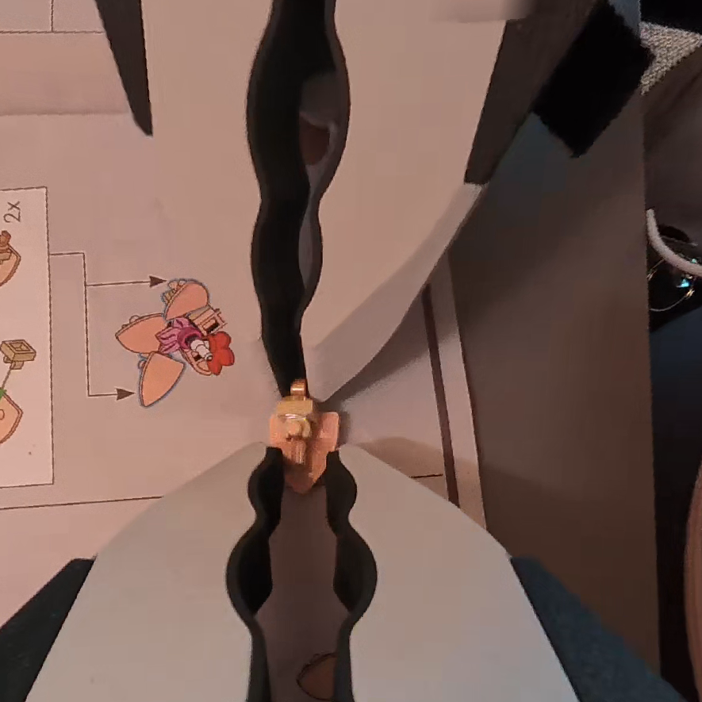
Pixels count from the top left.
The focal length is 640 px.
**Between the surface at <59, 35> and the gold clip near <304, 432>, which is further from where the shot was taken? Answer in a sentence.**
The surface at <59, 35> is further.

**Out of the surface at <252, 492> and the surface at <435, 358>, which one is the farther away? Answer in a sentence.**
I think the surface at <435, 358>.

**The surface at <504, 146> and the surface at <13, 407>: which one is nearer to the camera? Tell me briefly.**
The surface at <504, 146>, it seems.

